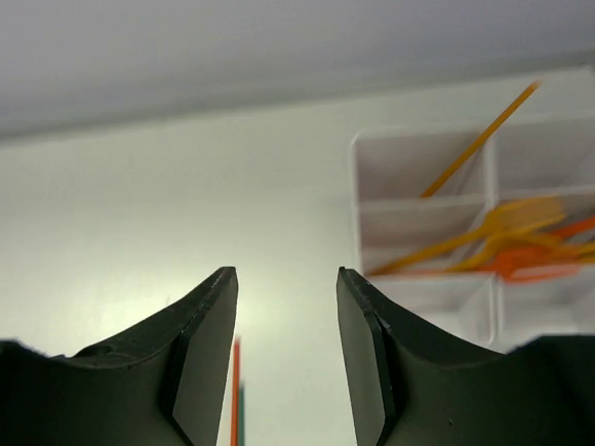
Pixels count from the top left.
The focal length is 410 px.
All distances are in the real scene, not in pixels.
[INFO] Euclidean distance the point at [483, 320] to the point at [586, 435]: 32 centimetres
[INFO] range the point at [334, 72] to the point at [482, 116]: 17 centimetres
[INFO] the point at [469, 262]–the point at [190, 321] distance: 25 centimetres
